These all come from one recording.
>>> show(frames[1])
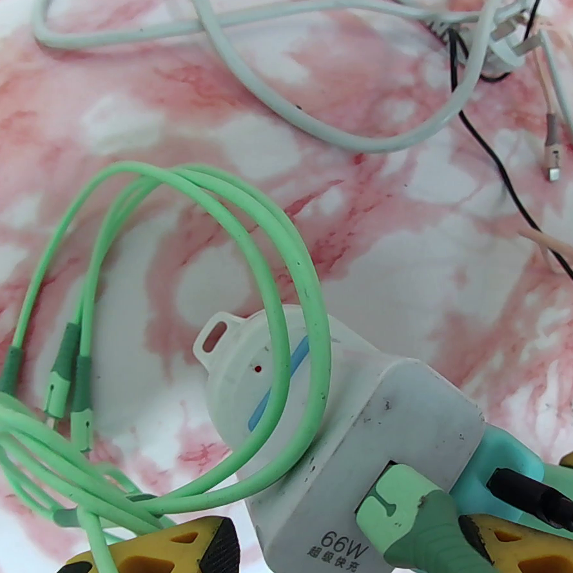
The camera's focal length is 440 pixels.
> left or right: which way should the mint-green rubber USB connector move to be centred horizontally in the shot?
Left.
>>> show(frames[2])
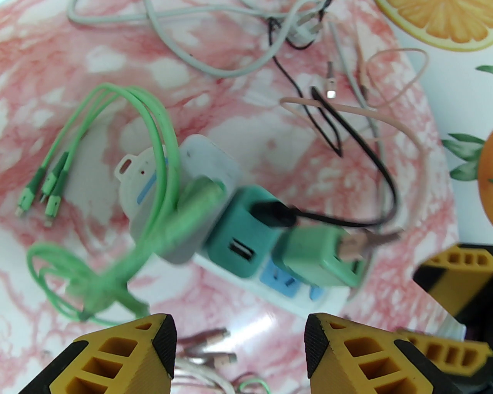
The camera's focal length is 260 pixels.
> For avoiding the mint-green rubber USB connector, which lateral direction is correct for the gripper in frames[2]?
Right.
